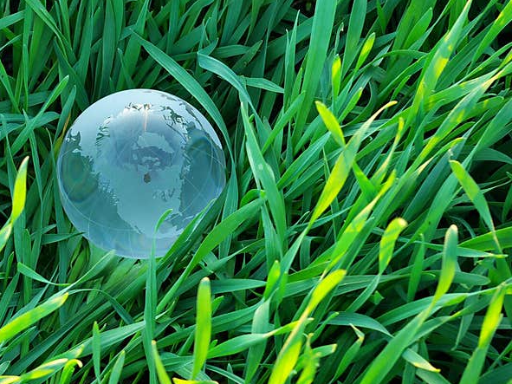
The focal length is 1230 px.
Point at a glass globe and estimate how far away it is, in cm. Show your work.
Pixel: (139, 171)
Endpoints: (78, 230), (197, 112)
Size in the image = √((197 - 78)² + (230 - 112)²) = 168 px
Real size ≈ 8.0 cm
Distance from the camera = focal length × real size / size in the image = 1230 × 8.0 / 168 = 58.6 cm
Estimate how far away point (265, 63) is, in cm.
64.9
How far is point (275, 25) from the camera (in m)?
0.660
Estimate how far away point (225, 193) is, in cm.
60.4
